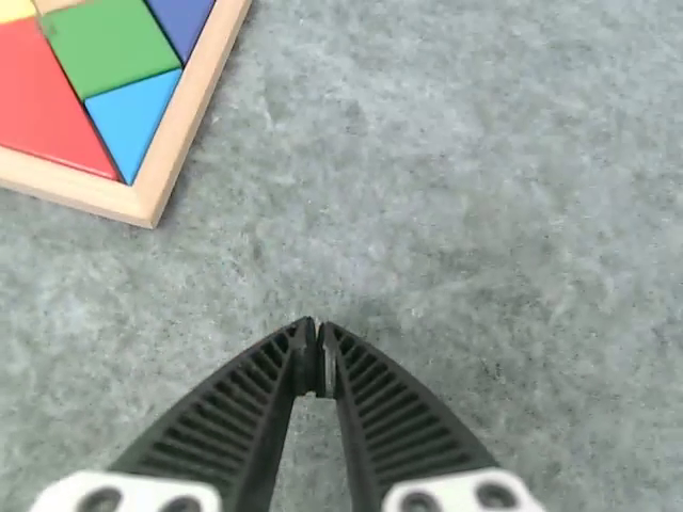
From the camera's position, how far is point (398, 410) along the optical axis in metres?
0.099

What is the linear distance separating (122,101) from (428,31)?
5.18 inches

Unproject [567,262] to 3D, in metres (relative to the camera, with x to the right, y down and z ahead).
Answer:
(0.084, 0.003, 0.189)

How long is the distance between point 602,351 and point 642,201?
0.236 ft

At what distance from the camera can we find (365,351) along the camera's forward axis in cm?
11.8

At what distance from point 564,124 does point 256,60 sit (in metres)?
0.134

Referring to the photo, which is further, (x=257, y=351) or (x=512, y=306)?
(x=512, y=306)

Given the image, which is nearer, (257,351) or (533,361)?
(257,351)

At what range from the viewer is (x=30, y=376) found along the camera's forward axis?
14.1 centimetres

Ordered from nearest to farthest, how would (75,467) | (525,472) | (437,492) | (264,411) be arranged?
(437,492) → (264,411) → (75,467) → (525,472)

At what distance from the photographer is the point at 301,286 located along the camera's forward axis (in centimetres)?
16.6

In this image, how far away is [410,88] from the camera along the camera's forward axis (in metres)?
0.202

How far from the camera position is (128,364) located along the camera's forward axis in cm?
14.7

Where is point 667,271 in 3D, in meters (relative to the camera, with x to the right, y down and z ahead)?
(0.129, 0.006, 0.197)

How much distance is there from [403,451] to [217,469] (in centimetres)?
3.2

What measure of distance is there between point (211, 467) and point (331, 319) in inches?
3.37

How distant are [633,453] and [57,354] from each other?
19.3 centimetres

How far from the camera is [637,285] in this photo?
19.2 centimetres

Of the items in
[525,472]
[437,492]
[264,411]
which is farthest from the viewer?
[525,472]

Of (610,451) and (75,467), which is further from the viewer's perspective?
(610,451)

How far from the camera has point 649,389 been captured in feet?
0.588

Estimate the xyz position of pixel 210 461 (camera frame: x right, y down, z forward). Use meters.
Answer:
(-0.024, 0.035, 0.082)

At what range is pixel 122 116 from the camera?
162mm
